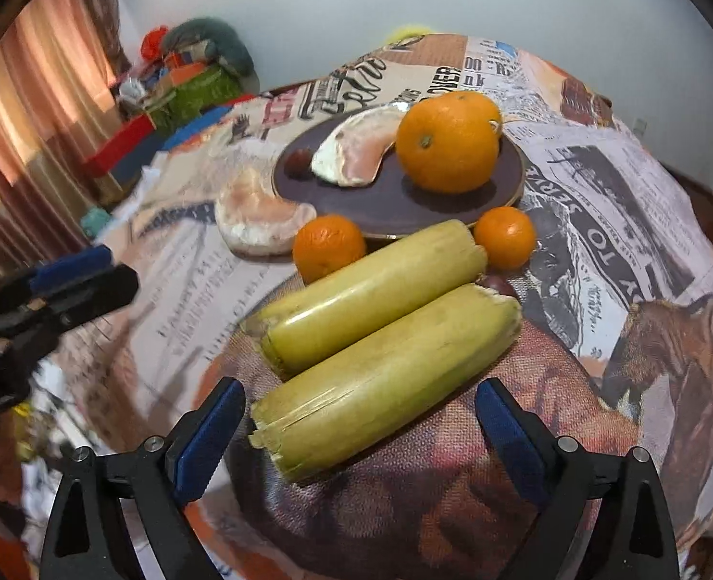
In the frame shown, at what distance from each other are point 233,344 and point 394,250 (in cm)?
9.3

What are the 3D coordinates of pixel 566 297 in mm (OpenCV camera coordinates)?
(110, 3, 128)

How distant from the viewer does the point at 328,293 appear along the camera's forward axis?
11.8cm

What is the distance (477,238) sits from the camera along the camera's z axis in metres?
0.14

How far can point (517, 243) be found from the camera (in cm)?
12.7

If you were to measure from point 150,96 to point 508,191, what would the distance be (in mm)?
1800

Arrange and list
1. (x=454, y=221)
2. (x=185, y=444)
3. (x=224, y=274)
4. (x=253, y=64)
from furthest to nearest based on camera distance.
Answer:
1. (x=253, y=64)
2. (x=224, y=274)
3. (x=454, y=221)
4. (x=185, y=444)

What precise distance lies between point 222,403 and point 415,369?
0.221ft

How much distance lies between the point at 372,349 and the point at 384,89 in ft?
1.36

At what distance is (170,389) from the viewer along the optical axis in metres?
0.13

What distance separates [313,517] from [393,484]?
0.03 metres

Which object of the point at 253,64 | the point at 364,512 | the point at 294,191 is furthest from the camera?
the point at 253,64

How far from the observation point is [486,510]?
0.08m

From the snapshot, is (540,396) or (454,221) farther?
(454,221)

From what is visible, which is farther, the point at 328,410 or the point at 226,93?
the point at 226,93

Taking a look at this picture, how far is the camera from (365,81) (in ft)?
1.26

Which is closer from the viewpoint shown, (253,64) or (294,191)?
(294,191)

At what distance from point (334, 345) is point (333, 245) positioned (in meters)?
0.05

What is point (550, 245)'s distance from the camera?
5.83 inches

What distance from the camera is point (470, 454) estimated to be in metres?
0.09

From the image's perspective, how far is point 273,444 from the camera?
0.276 ft

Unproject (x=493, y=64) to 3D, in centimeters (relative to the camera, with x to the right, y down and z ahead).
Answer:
(24.8, -41.8, 38.6)

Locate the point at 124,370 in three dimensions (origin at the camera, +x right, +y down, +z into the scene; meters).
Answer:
(-0.153, 0.051, 0.147)
